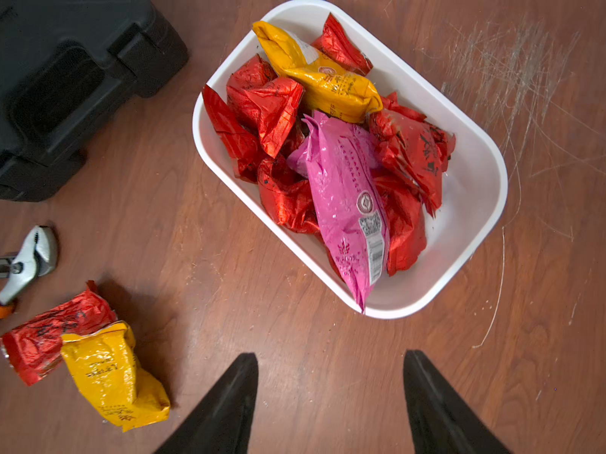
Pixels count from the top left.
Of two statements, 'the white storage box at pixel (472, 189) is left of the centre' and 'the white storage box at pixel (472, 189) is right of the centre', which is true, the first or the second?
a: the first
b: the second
b: the second
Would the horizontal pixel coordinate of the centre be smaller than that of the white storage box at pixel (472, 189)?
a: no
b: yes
b: yes
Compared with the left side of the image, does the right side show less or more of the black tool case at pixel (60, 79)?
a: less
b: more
a: less
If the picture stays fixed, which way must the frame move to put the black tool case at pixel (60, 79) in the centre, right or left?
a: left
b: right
a: left
